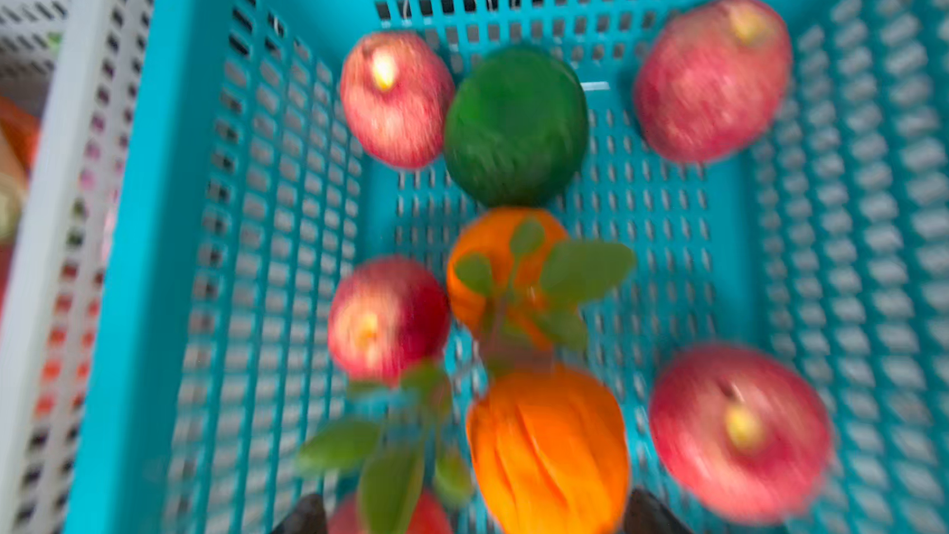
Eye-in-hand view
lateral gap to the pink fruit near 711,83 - 9.8 centimeters to the right
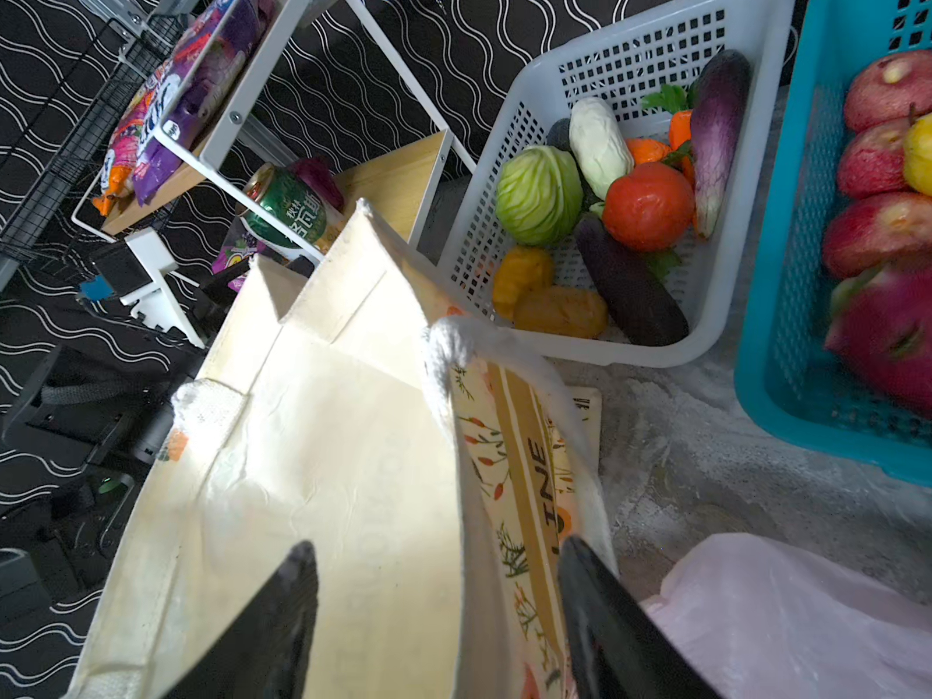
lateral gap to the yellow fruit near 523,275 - 9.4 centimeters to the right
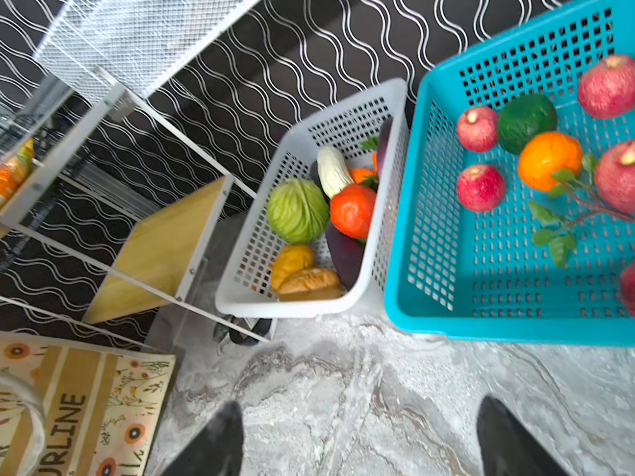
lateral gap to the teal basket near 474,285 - 13.2 centimeters to the right
